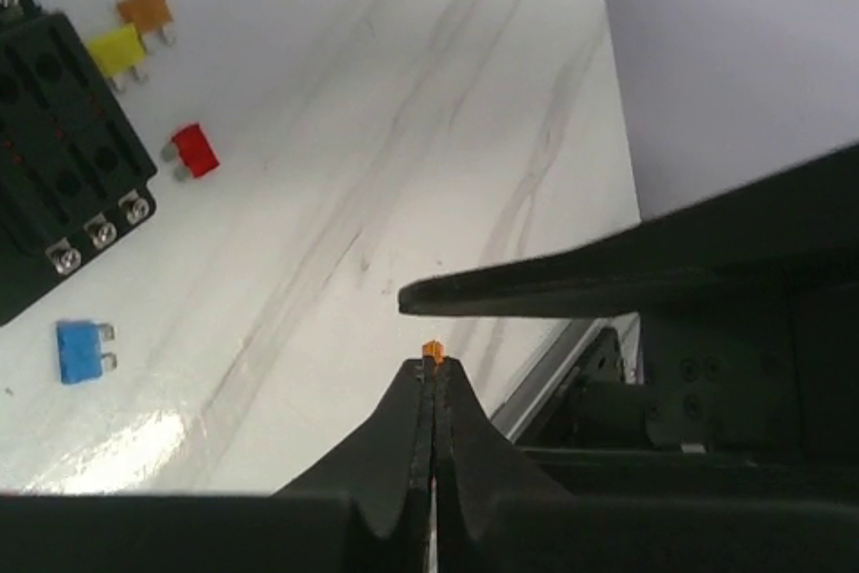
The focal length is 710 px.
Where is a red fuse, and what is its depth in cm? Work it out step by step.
Pixel: (196, 155)
Endpoints: (182, 128), (206, 172)
Apparent size = sqrt((206 - 182)^2 + (172 - 128)^2) = 50 px
Actual size: about 1.8 cm
Distance from the camera = focal length * actual size / apparent size = 710 * 1.8 / 50 = 25.6 cm
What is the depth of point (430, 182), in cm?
39.9
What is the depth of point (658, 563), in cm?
3.4
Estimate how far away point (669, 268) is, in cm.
15.2
